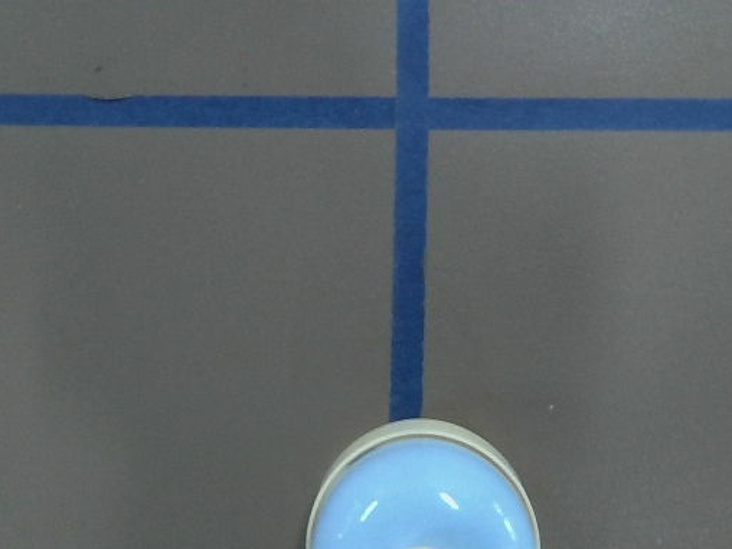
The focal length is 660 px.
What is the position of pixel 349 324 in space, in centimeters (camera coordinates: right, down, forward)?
(-0.5, 1.5, 20.1)

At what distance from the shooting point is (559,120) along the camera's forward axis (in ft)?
0.648

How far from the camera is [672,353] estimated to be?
0.637 feet

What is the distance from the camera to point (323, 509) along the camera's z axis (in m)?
0.176

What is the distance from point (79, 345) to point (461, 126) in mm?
134

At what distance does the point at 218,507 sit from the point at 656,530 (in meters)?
0.129

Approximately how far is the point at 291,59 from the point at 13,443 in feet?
0.476

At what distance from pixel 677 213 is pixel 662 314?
0.099 feet

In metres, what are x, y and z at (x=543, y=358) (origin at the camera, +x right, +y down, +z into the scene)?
(0.053, 0.025, 0.197)

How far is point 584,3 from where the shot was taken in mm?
198

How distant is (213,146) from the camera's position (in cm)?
20.5

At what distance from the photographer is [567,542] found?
0.640 feet

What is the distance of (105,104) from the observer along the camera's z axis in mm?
207

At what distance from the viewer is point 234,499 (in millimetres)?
202

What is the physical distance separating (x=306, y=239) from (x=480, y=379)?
0.067 m

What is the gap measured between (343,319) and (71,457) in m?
0.093

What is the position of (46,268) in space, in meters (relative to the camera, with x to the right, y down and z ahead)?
(-0.099, -0.002, 0.207)

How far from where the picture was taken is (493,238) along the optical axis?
198 mm
